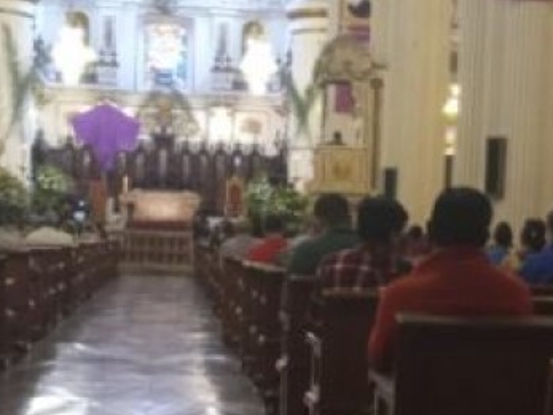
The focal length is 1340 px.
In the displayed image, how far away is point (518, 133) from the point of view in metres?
14.9

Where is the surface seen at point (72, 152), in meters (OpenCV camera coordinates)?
(-5.72, -1.55, 37.43)

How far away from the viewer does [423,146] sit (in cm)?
1875

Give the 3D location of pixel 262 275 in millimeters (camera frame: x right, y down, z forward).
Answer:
(-102, 479, 9461)

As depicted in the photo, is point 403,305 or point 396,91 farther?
point 396,91

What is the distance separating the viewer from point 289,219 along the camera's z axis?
2018 cm

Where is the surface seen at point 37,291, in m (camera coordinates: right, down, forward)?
(-2.40, 0.84, 13.29)

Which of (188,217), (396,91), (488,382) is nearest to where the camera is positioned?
(488,382)

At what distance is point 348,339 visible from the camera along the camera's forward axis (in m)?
5.78

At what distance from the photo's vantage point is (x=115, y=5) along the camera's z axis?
142 feet

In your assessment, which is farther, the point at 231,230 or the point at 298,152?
the point at 298,152

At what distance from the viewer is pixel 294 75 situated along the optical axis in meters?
33.5

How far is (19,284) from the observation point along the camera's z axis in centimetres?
1204

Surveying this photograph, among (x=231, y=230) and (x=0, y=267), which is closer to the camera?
(x=0, y=267)

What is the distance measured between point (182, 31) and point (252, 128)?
13.0 ft

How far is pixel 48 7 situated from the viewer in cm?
4261

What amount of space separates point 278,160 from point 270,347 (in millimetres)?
29802

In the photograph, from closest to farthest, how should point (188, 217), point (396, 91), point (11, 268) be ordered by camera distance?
1. point (11, 268)
2. point (396, 91)
3. point (188, 217)

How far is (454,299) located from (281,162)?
34480mm

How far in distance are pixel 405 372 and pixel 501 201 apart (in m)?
10.9

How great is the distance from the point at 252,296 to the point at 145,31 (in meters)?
34.1

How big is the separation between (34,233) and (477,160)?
19.9 feet

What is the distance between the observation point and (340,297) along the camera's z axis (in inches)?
226
